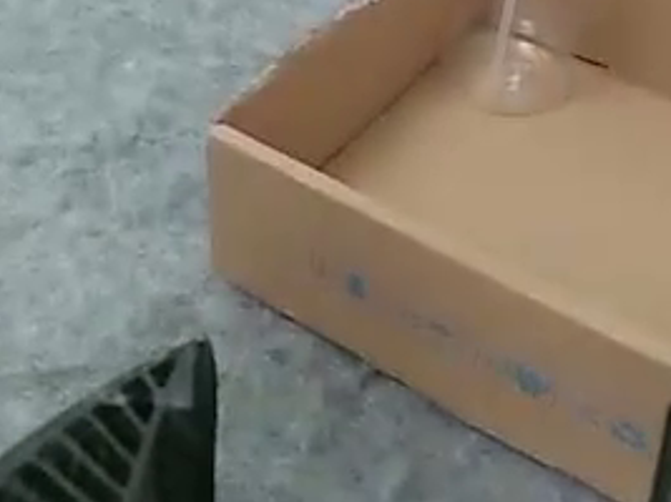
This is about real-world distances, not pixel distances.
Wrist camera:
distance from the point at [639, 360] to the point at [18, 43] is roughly 289 millimetres
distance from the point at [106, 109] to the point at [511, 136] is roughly 155 millimetres
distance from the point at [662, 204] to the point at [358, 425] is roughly 153 millimetres
